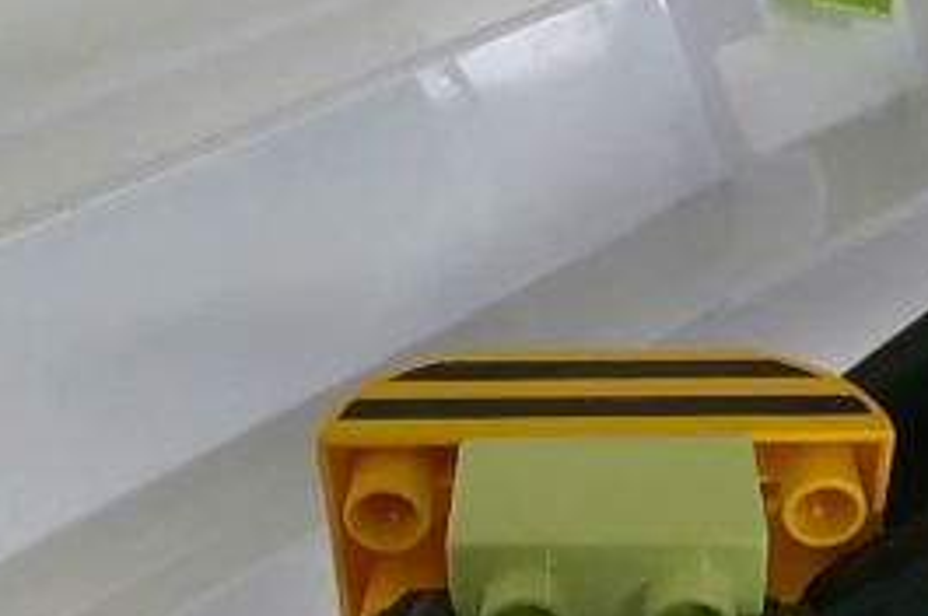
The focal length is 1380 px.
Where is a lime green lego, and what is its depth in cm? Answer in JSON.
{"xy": [607, 554], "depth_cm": 13.6}
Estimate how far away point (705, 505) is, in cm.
14.0
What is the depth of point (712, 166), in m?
0.385
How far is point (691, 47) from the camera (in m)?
0.378
